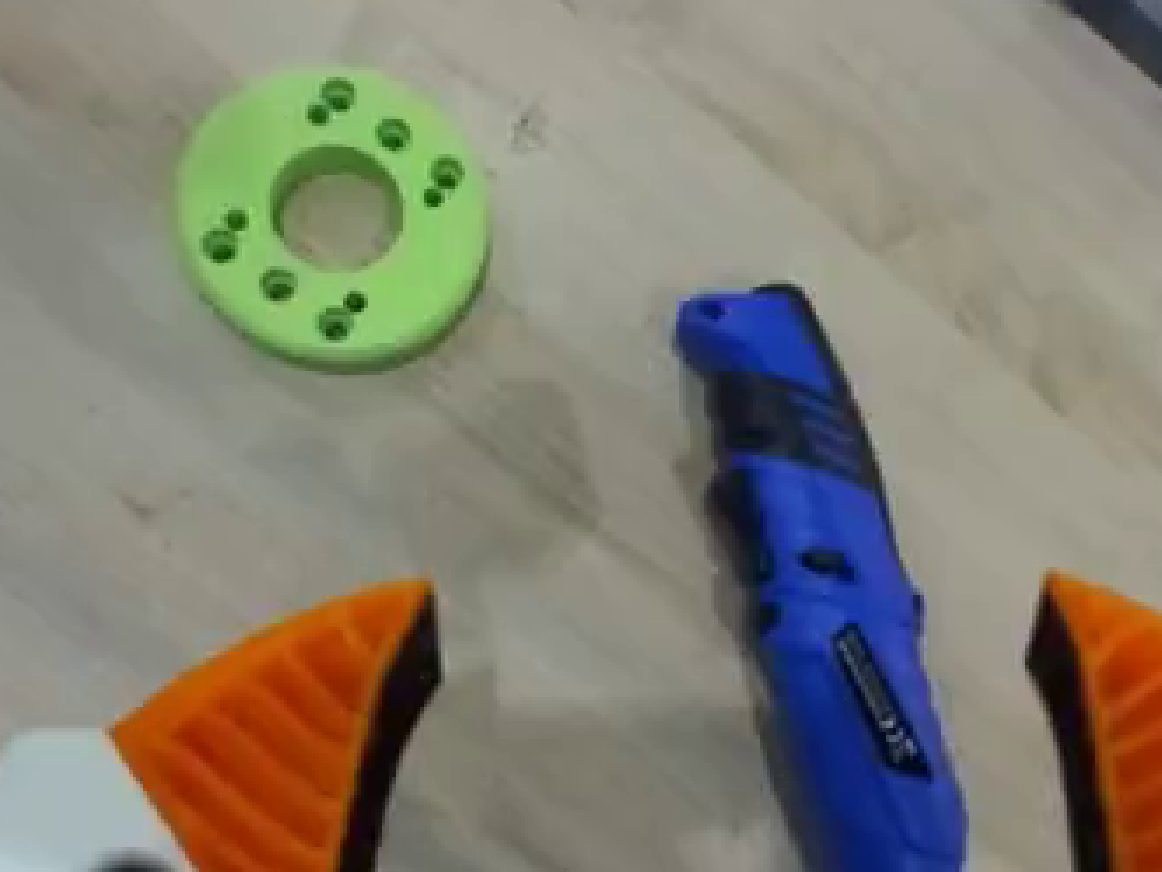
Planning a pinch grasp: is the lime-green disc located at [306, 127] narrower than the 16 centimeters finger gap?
Yep
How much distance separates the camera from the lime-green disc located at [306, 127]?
Close to 37.7 centimeters.
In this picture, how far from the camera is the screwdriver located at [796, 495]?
About 37.3 centimeters from the camera.
